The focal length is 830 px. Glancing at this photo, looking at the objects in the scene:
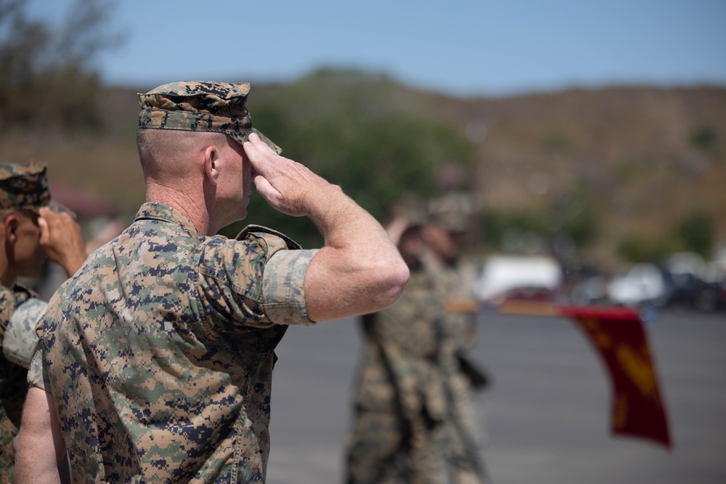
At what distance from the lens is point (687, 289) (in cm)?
3036

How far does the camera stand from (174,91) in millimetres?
2020

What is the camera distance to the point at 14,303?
255 centimetres

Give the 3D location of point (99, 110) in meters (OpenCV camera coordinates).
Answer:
(-5.30, -2.64, 16.78)

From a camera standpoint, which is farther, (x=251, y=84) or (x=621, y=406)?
(x=621, y=406)

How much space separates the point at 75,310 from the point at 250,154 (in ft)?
1.86

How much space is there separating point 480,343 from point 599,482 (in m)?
10.4

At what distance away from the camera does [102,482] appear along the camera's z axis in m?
2.03

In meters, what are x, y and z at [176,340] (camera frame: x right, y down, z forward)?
(-0.42, 0.22, 1.89)

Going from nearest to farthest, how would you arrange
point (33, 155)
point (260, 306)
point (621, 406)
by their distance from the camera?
point (260, 306) → point (621, 406) → point (33, 155)

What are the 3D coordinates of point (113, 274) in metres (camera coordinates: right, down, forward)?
(-0.60, 0.08, 2.00)

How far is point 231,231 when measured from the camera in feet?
12.7

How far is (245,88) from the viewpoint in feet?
6.92

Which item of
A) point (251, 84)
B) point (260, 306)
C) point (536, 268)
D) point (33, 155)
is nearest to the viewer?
point (260, 306)

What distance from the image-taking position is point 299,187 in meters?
1.99

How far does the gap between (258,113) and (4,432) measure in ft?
8.45

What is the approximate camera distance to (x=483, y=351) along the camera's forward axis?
15.9m

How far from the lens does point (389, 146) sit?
20797 mm

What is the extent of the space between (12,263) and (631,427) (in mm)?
3647

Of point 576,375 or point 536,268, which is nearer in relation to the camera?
point 576,375

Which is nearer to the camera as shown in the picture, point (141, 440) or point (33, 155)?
point (141, 440)

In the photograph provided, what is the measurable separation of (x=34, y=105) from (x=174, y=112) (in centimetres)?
849

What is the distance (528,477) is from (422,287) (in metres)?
2.15
